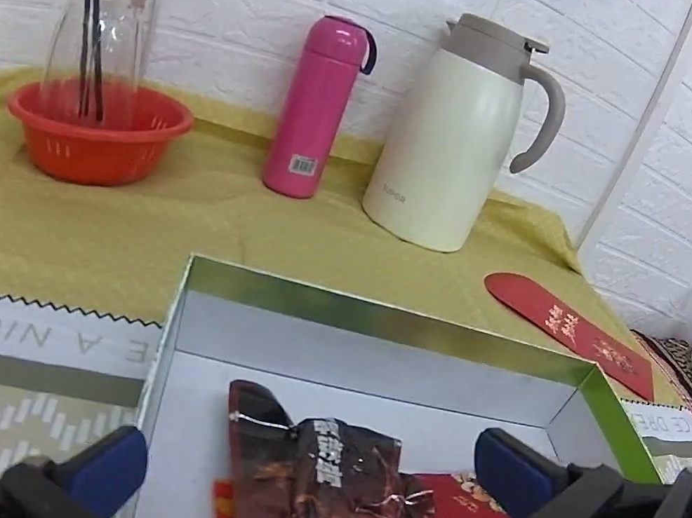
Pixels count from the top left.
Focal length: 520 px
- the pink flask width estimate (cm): 6.0
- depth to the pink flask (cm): 47.8
